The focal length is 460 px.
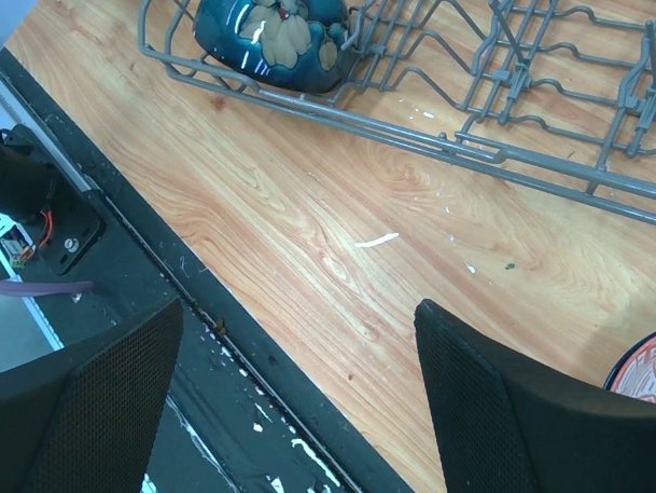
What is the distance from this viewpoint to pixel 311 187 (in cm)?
38.2

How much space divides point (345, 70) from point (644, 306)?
0.849ft

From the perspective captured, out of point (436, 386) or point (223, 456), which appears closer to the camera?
point (436, 386)

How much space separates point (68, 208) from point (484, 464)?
1.548ft

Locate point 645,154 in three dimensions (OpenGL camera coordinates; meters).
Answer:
(0.204, 0.059, -0.302)

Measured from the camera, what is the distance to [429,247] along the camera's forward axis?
1.111ft

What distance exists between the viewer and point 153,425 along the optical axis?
123 mm

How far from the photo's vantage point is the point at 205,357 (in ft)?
1.240

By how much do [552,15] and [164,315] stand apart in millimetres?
357

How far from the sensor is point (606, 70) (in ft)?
1.068

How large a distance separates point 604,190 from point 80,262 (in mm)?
448

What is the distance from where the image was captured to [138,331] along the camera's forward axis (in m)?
0.112

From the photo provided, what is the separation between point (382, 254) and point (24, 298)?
0.366m

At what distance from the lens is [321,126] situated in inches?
15.47

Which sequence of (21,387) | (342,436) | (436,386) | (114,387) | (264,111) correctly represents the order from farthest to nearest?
(264,111) → (342,436) → (436,386) → (114,387) → (21,387)

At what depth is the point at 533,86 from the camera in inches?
13.20

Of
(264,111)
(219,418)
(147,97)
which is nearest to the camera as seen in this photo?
(219,418)

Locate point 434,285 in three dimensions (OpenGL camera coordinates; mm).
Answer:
(75, -27, -331)

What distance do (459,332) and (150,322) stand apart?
79 millimetres

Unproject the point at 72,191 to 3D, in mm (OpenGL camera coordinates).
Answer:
(-256, 55, -457)

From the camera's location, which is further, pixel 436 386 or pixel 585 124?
pixel 585 124

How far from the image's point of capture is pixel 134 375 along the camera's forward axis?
0.110 meters

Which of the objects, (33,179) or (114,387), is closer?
(114,387)
